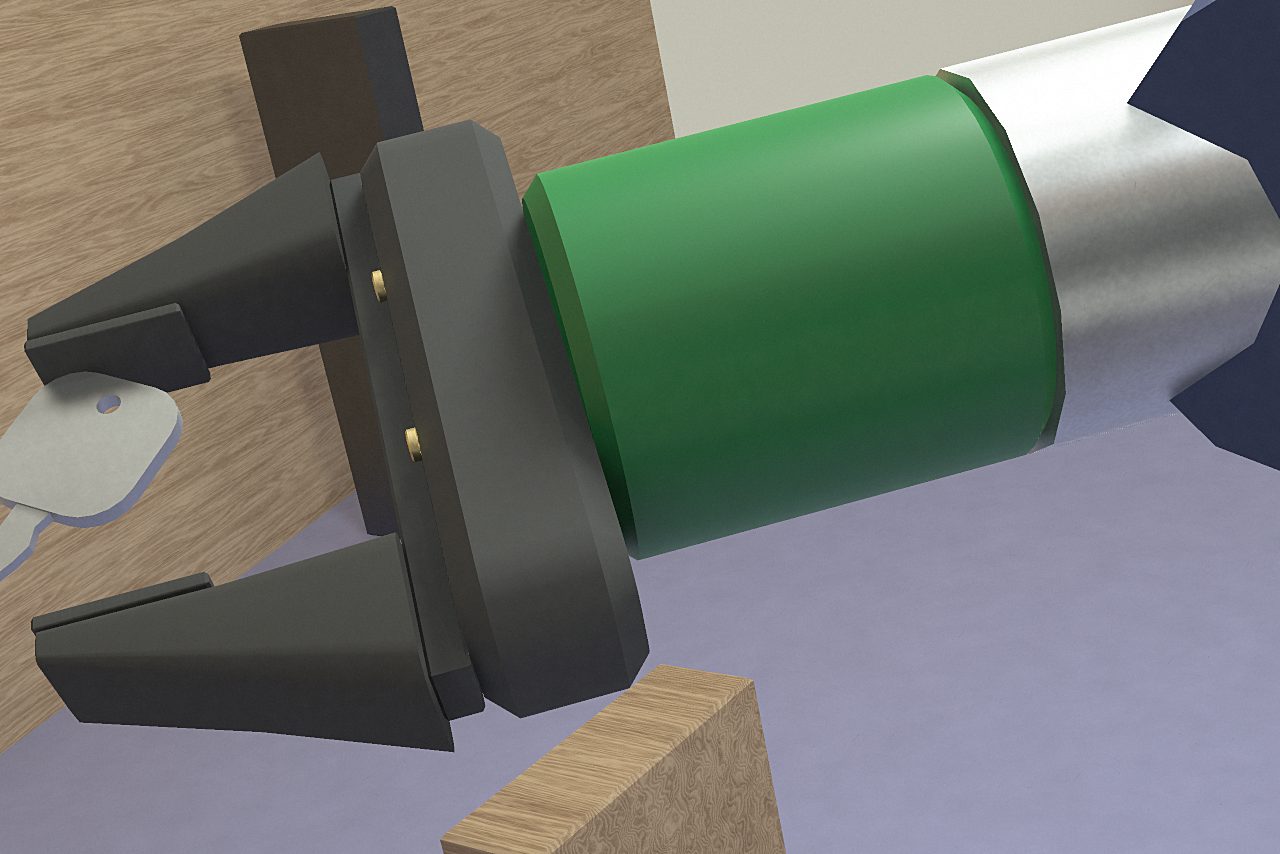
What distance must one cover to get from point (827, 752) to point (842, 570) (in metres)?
0.550

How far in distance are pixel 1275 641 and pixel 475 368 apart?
212.5 cm

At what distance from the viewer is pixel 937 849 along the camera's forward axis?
74.67 inches

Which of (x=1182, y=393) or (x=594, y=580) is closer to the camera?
(x=594, y=580)

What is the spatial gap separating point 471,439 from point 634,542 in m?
0.031

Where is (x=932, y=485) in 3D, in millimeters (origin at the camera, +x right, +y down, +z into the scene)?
(494, 99, 2914)

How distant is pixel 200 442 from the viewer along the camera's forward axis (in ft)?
10.020

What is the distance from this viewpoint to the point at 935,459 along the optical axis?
0.262 meters

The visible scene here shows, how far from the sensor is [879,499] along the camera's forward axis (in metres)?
2.900

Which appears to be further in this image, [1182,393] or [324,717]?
[1182,393]

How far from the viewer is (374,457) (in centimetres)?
312.0

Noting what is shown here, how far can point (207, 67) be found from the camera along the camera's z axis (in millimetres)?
3119

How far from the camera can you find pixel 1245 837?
5.939ft

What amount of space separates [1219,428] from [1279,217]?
34 mm

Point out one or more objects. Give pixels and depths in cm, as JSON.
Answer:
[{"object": "key", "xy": [80, 457], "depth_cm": 27.2}]

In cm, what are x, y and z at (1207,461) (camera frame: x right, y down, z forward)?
(91.5, 5.6, 278.6)

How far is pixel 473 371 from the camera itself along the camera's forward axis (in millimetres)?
254

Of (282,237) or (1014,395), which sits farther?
(282,237)
